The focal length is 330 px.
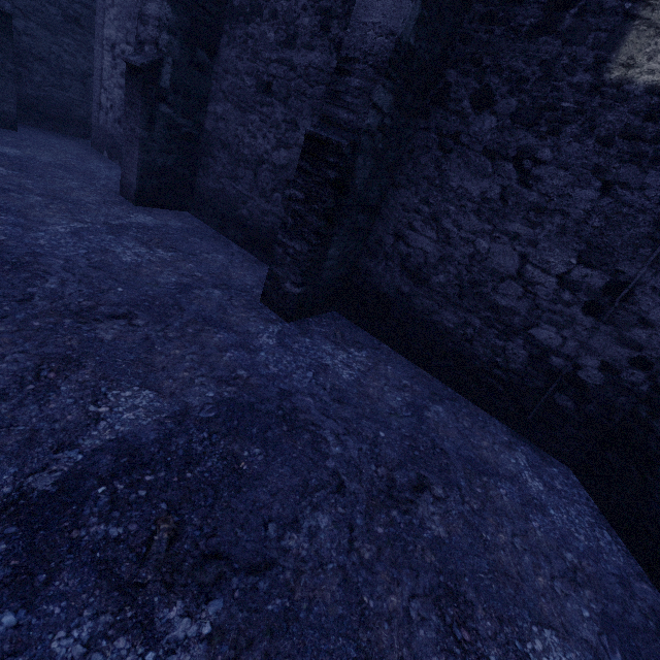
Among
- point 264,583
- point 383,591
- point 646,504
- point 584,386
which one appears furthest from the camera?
point 584,386

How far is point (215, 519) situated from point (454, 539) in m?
1.80

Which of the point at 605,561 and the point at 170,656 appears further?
the point at 605,561

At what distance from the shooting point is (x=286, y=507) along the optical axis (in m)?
2.28

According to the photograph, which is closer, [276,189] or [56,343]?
[56,343]

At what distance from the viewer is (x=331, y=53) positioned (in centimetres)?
474

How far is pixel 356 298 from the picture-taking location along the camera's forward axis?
5250 mm

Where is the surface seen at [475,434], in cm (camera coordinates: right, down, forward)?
(172, 123, 389)

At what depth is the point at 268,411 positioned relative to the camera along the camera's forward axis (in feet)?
9.82

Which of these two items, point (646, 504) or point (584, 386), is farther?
point (584, 386)

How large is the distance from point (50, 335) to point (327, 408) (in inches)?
99.9

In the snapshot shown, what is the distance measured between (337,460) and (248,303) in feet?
8.67

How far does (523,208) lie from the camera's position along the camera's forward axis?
378cm

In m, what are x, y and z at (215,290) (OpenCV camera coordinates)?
(-1.61, -0.55, 4.61)

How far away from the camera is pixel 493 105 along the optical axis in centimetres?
377

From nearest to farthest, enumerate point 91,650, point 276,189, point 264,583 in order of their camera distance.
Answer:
point 91,650, point 264,583, point 276,189

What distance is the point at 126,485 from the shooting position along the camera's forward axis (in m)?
2.03

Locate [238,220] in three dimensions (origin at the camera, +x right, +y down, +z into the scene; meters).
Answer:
(-1.77, -2.14, 6.42)

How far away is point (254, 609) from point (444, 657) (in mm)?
1120

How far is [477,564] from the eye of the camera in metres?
2.44

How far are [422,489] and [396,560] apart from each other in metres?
0.74

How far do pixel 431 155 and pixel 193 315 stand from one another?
11.8ft

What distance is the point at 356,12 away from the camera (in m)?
3.38
